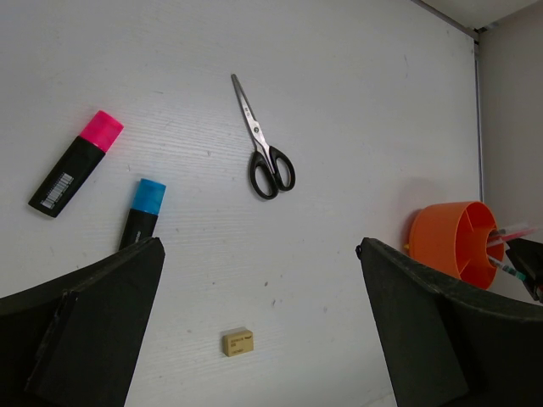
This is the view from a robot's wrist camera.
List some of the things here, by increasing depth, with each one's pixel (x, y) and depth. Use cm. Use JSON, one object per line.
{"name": "pink black highlighter", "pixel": [86, 152], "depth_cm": 29.6}
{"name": "blue black highlighter", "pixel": [143, 213], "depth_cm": 32.0}
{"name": "small beige block", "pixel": [242, 342], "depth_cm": 37.9}
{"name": "black-handled scissors", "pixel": [265, 156], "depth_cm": 41.4}
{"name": "orange pen holder", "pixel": [450, 239], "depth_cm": 49.2}

